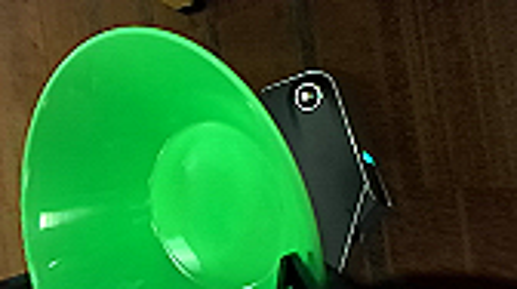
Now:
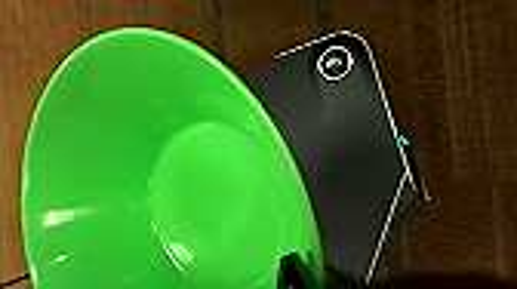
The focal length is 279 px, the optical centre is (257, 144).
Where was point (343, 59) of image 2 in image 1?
[314, 95]
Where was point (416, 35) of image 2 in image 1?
[386, 62]
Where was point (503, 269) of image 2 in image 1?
[469, 263]
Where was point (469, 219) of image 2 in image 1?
[439, 221]
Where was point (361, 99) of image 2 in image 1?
[329, 127]
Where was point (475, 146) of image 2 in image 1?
[440, 156]
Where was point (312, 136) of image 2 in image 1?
hidden
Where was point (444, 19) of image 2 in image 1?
[409, 48]
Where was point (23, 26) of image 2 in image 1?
[43, 56]
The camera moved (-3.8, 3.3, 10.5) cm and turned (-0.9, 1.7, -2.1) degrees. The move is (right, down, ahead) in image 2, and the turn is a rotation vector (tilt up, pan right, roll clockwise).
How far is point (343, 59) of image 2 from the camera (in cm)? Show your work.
Same point in image 1: (314, 95)
Lens distortion: small
With the camera's turn undone = (314, 95) rotated by (0.9, -1.7, 2.1) degrees = (307, 93)
Disparity in x = 307 - 343 = -36 px
Pixels from centre = 307 - 257 = 50 px
Depth = (focal length * move right - pixels from centre * move ahead) / disparity = (279 * (-3.8) - 50 * 10.5) / (-36) = (-1060.2 - 525) / (-36) = -1585.2 / (-36) = 44.0 cm
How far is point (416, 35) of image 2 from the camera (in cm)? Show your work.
Same point in image 1: (386, 62)
Lens distortion: small
With the camera's turn undone = (386, 62) rotated by (0.9, -1.7, 2.1) degrees = (380, 63)
Disparity in x = 380 - 416 = -36 px
Pixels from centre = 380 - 257 = 123 px
Depth = (focal length * move right - pixels from centre * move ahead) / disparity = (279 * (-3.8) - 123 * 10.5) / (-36) = (-1060.2 - 1291.5) / (-36) = -2351.7 / (-36) = 65.3 cm
